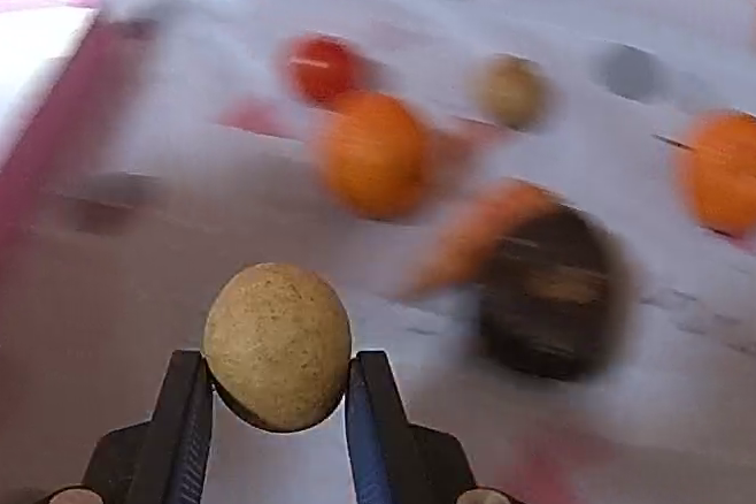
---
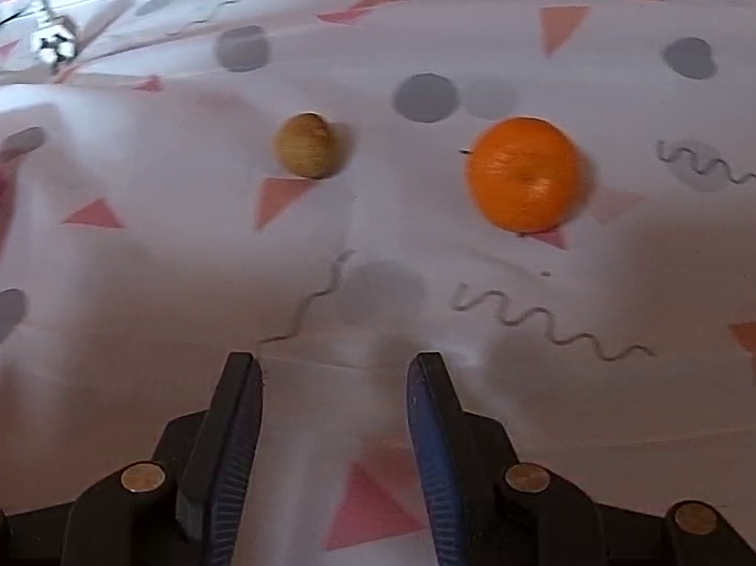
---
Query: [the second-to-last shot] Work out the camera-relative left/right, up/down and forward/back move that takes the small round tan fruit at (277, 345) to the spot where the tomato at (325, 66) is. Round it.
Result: right: 2 centimetres, then up: 7 centimetres, then forward: 15 centimetres
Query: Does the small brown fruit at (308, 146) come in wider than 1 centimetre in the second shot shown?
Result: yes
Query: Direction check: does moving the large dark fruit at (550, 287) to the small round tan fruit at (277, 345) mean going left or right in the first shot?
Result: left
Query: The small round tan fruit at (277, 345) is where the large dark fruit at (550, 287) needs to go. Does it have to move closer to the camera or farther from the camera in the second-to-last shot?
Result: closer
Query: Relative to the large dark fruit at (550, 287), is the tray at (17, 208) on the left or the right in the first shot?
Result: left
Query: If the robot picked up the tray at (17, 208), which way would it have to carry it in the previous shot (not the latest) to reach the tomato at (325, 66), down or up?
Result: up
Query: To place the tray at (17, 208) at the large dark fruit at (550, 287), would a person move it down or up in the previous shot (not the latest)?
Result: down
